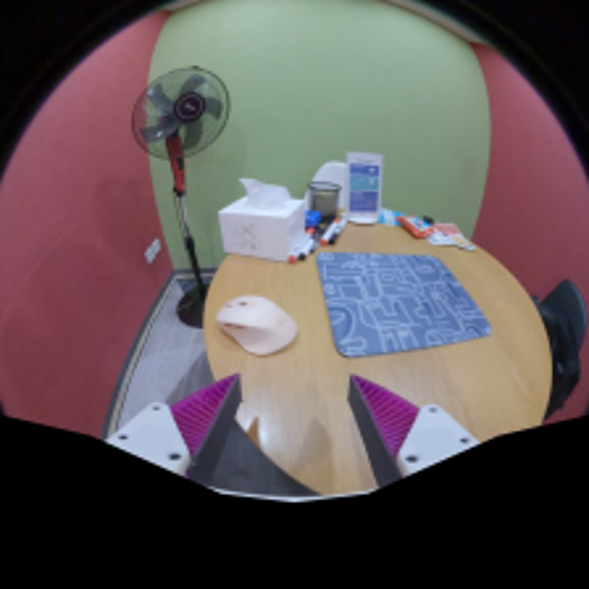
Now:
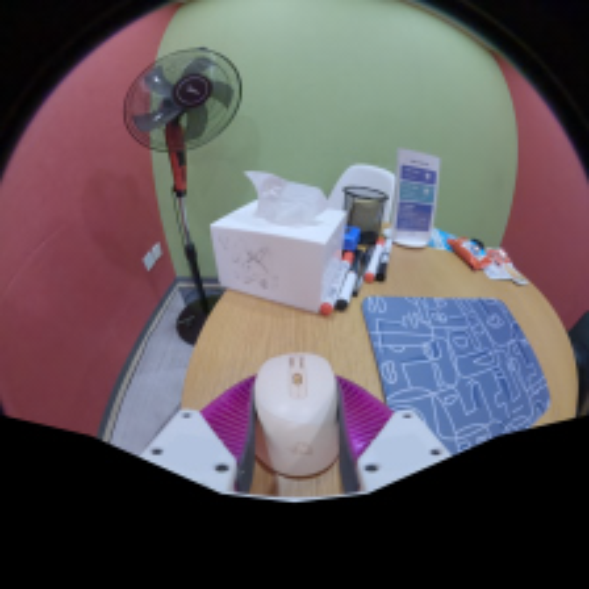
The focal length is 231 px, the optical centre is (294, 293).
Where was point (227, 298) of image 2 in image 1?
[229, 258]
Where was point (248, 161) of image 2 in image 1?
[236, 163]
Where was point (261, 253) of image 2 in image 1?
[250, 227]
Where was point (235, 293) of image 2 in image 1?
[234, 255]
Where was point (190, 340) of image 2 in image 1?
[189, 321]
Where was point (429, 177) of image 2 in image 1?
[374, 171]
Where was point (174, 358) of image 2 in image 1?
[177, 340]
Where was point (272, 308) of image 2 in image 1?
[258, 261]
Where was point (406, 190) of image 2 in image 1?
[354, 182]
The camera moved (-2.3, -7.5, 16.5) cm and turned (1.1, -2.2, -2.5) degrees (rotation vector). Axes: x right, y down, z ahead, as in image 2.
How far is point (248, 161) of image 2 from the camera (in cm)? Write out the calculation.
Same point in image 1: (236, 163)
Lens distortion: too large to triangulate
Depth by eye ≈ 101.4 cm
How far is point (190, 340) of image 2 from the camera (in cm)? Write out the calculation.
Same point in image 1: (189, 321)
Lens distortion: too large to triangulate
Depth by eye ≈ 109.0 cm
